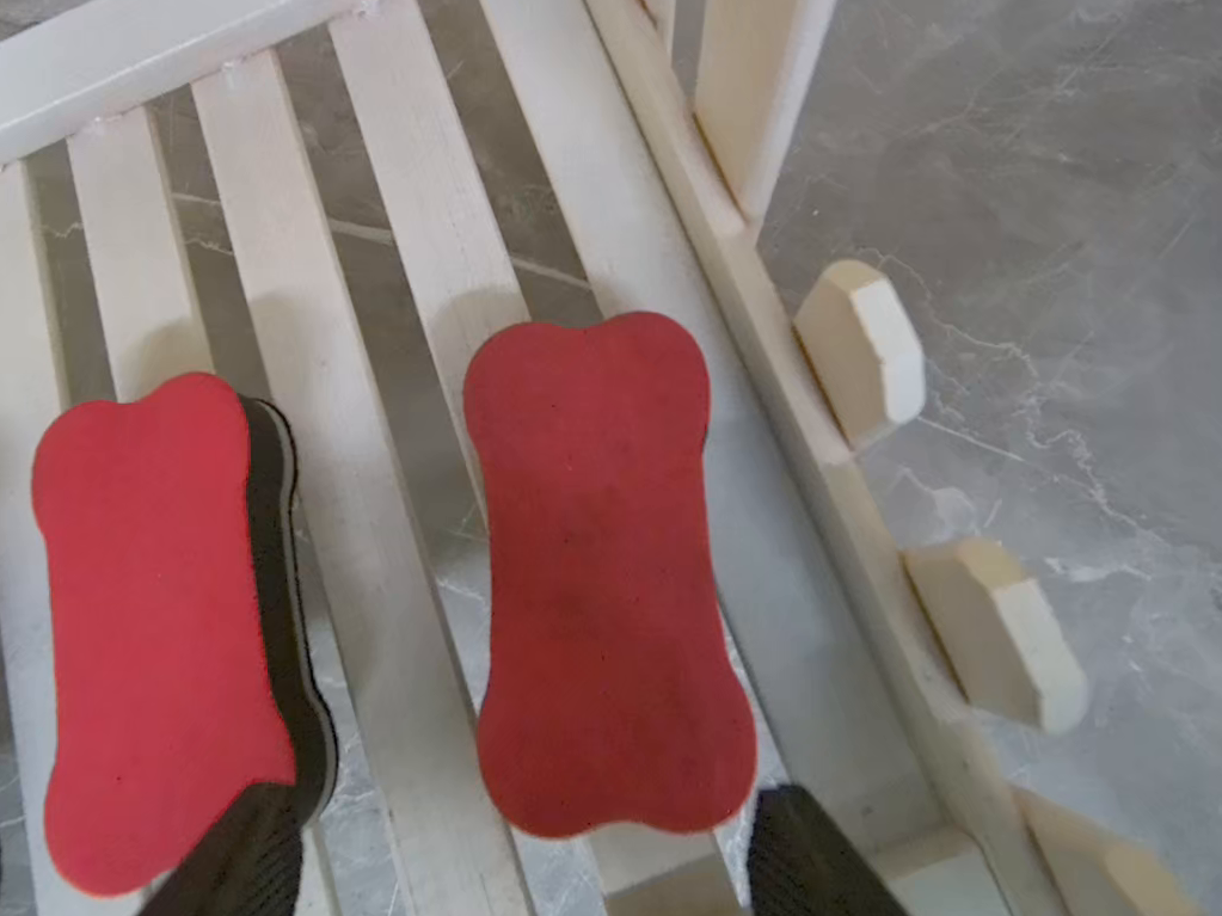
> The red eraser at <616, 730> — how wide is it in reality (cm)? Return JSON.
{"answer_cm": 3.2}
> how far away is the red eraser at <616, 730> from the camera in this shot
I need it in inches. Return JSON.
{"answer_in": 4.5}
